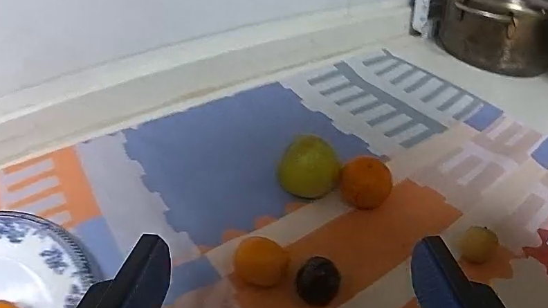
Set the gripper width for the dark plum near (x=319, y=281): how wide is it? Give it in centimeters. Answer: 3.0 cm
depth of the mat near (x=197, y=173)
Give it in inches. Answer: 13.9 in
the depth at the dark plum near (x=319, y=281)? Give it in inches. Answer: 9.5 in
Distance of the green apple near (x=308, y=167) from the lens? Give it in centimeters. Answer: 31.0 cm
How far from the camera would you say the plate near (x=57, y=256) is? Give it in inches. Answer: 10.0 in
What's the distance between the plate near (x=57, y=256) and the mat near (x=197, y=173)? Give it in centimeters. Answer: 13.9 cm
